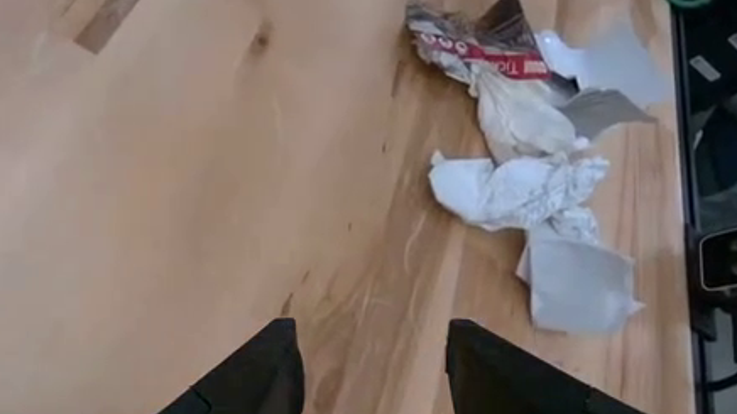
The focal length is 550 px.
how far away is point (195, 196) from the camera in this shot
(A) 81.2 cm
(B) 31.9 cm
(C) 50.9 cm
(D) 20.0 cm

D

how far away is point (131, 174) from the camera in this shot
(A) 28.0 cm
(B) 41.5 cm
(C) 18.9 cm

C

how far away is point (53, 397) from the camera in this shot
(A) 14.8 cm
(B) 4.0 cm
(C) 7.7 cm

A

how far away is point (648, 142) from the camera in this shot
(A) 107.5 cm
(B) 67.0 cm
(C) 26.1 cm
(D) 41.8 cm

D

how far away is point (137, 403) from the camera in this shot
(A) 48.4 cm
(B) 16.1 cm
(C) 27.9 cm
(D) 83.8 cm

B

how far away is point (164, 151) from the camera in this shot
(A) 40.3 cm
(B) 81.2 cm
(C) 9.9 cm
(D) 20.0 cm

D

